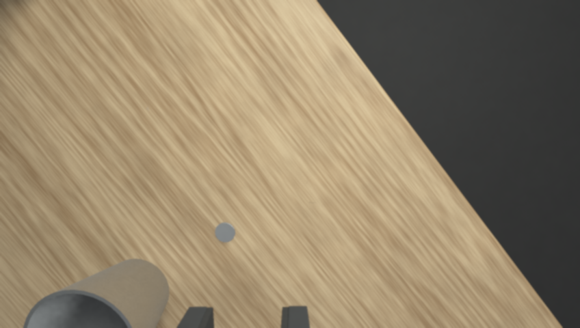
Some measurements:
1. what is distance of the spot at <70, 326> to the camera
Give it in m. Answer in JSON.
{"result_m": 0.302}
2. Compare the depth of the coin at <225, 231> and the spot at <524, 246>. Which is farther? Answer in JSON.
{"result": "spot at <524, 246>"}
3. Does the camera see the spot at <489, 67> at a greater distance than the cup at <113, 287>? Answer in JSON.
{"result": true}
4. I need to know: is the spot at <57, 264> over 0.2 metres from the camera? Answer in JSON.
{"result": true}
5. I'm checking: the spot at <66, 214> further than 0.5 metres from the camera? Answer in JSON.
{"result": false}
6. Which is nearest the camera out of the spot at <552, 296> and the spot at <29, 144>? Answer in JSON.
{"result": "spot at <29, 144>"}
